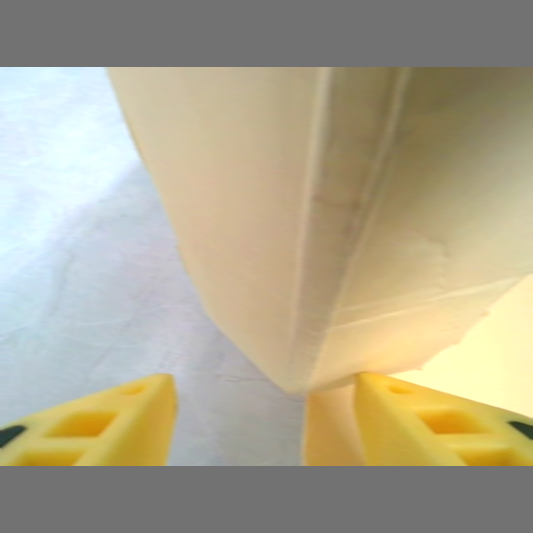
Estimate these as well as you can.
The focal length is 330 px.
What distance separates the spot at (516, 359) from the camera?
0.156 metres
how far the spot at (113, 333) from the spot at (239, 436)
0.089 metres
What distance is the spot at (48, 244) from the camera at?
0.212 metres
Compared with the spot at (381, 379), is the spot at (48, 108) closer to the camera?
no
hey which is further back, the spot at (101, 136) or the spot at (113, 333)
the spot at (101, 136)
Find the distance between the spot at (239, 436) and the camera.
0.154 metres
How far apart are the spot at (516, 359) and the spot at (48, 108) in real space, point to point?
0.368 metres
